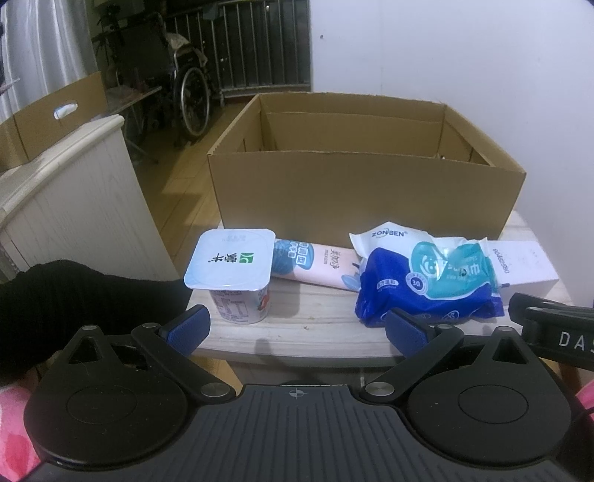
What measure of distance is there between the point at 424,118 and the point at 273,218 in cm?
28.5

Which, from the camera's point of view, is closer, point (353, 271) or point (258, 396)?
point (258, 396)

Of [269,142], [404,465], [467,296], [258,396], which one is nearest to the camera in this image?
[404,465]

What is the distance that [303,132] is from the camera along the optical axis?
0.402 meters

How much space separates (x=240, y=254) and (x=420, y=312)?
145 millimetres

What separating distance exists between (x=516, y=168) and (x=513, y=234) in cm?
13.0

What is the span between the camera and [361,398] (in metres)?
0.061

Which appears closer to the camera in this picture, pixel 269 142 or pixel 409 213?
pixel 409 213

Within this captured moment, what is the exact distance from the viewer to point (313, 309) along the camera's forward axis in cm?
24.1

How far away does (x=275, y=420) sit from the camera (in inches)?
2.07

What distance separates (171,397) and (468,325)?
24.6cm

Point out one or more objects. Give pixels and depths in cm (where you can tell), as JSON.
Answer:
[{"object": "open cardboard box", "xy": [364, 178], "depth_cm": 22.6}, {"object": "white carton", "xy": [527, 265], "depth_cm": 21.6}, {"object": "white cabinet", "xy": [67, 197]}, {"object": "wheelchair", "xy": [178, 74]}, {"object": "yogurt cup", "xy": [232, 271], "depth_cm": 19.5}, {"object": "small wooden table", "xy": [316, 326], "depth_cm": 22.9}]

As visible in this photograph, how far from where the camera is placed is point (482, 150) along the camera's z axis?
0.878 feet

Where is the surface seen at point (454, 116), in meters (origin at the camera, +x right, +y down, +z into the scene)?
(0.216, -0.183, 0.327)

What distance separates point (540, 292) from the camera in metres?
0.211

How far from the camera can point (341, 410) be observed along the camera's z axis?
0.182 feet

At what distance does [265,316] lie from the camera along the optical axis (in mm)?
236

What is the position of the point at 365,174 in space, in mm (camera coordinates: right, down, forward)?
(52, -59, 223)
